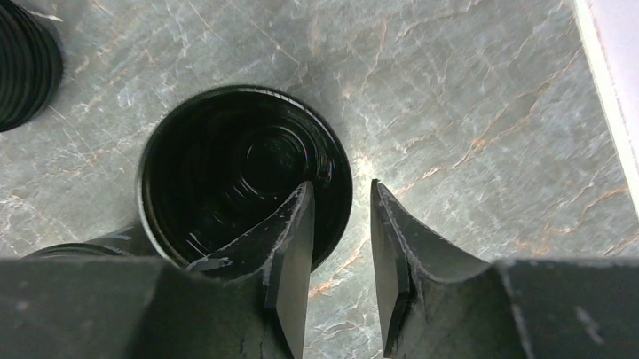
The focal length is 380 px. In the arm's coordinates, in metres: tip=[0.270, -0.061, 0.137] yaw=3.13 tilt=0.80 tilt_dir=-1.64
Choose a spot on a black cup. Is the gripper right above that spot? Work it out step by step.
Black cup: pixel (17, 63)
Going straight down, the gripper lands at: (333, 154)
Error right in the picture ≈ -0.186 m
Error up in the picture ≈ 0.060 m
Picture right, in the arm's axes = (cos(yaw), sin(yaw)) = (cos(3.13), sin(3.13)) = (-1.000, 0.012)
Picture up, in the arm's axes = (-sin(yaw), cos(yaw)) = (-0.012, -1.000)
Move = error right × picture right + error up × picture up = -0.186 × (-1.000, 0.012) + 0.060 × (-0.012, -1.000) = (0.185, -0.062) m
New position = tip + move = (0.270, -0.061) + (0.185, -0.062) = (0.455, -0.123) m
Distance to move = √(0.185² + (-0.062)²) = 0.195 m
Lined up (within 0.02 m)? 0.195 ≥ 0.02, so no
